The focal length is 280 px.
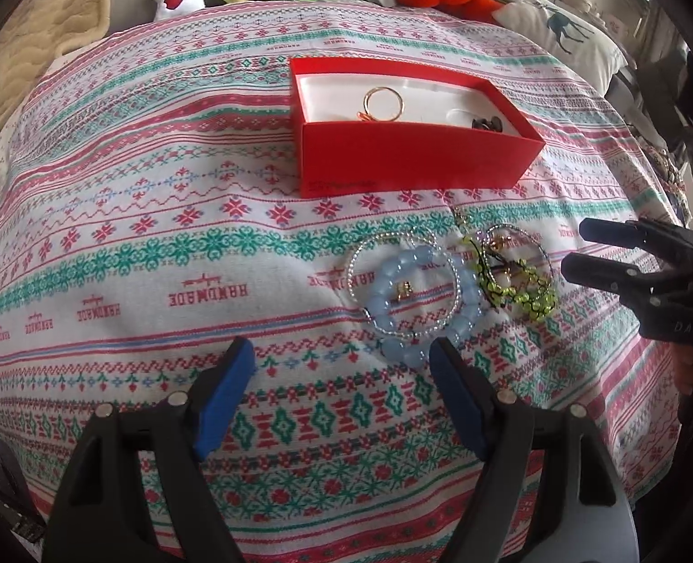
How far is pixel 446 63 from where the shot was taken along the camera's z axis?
291 millimetres

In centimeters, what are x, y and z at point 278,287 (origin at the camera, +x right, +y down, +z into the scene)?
(-3.3, 0.3, 13.3)

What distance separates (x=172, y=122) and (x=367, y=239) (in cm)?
18.4

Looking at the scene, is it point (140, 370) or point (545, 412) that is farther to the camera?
point (140, 370)

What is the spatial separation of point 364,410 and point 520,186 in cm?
22.4

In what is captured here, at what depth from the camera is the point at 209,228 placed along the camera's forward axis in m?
0.134

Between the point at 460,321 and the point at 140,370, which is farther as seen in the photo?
the point at 460,321

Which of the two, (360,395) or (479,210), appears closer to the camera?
(360,395)

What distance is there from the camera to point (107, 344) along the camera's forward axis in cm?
10.5

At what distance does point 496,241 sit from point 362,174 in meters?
0.102

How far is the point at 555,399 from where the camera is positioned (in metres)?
0.124

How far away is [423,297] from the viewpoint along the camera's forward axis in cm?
14.9

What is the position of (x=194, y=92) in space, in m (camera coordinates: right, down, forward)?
(-0.133, -0.164, 0.174)

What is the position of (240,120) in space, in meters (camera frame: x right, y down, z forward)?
(-0.083, -0.127, 0.181)

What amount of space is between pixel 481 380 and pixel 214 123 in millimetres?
235

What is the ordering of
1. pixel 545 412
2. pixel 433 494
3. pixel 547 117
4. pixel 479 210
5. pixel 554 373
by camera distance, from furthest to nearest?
pixel 547 117, pixel 479 210, pixel 554 373, pixel 433 494, pixel 545 412

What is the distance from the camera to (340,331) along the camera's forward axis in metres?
0.133

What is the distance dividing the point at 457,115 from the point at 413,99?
0.038 m

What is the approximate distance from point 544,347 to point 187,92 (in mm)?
342

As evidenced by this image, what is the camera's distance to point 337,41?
25.2 cm

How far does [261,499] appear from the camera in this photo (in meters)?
0.088

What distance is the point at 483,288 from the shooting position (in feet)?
0.517

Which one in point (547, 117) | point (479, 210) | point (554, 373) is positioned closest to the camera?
point (554, 373)
